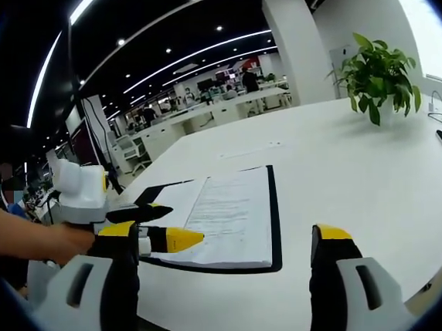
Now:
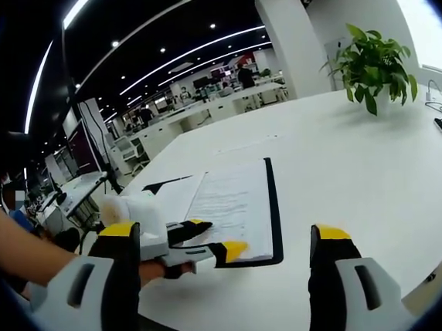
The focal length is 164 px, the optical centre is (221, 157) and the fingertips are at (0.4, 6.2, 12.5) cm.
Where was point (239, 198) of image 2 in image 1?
[240, 205]
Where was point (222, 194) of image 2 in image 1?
[223, 200]
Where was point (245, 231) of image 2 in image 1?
[245, 238]
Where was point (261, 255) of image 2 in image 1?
[261, 262]
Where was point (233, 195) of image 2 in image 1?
[235, 202]
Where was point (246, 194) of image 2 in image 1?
[248, 201]
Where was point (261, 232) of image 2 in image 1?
[261, 240]
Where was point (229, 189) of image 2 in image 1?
[231, 195]
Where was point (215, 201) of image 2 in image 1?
[216, 207]
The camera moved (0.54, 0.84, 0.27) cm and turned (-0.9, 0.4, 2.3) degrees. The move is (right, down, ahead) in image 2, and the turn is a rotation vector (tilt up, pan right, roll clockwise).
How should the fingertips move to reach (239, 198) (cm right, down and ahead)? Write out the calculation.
In image 1: (240, 205)
Lens distortion: small
Corrected for the turn = (240, 205) rotated by (0.9, -0.4, -2.3) degrees = (241, 201)
Parallax in y = 201 - 198 = 3 px, too small to triangulate
Depth by eye ~ 34.2 cm
Right of the camera ~ 3.7 cm
Down from the camera ~ 8.9 cm
From the fingertips = (right, down, depth) - fingertips = (3.7, 8.9, 34.2) - (0.4, 6.2, 12.5) = (3.3, 2.7, 21.7) cm
Would closing now pinch that exact spot? no
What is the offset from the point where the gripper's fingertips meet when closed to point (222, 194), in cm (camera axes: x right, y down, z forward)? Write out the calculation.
In image 1: (223, 200)
Lens distortion: small
Corrected for the turn = (223, 200) rotated by (0.9, -0.4, -2.3) degrees = (224, 197)
Parallax in y = 197 - 194 = 3 px, too small to triangulate
Depth by eye ~ 37.9 cm
Right of the camera ~ 0.1 cm
Down from the camera ~ 8.7 cm
From the fingertips = (right, down, depth) - fingertips = (0.1, 8.7, 37.9) - (0.4, 6.2, 12.5) = (-0.3, 2.5, 25.4) cm
Would closing now pinch that exact spot? no
